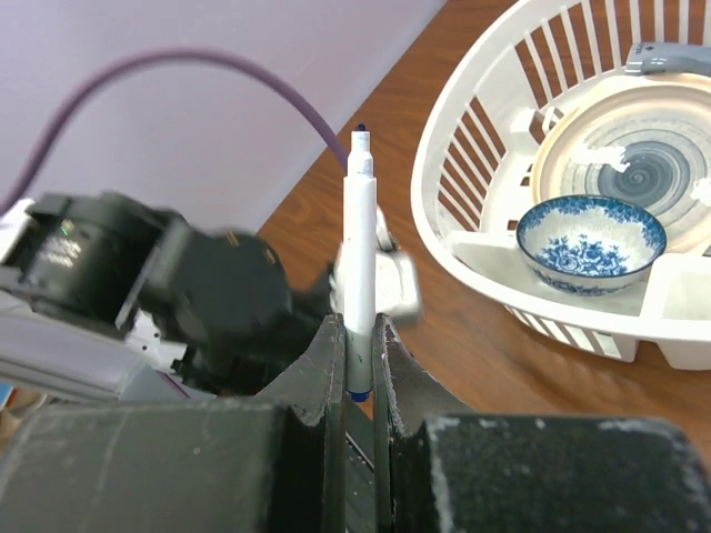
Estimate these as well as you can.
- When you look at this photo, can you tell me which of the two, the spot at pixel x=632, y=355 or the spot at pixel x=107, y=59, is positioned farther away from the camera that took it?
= spot at pixel x=107, y=59
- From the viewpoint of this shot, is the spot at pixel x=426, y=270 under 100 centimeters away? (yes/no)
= Yes
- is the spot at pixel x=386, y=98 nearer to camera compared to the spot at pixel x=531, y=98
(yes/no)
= No
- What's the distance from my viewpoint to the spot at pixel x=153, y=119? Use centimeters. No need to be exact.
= 67
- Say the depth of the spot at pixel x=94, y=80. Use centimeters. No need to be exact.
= 60
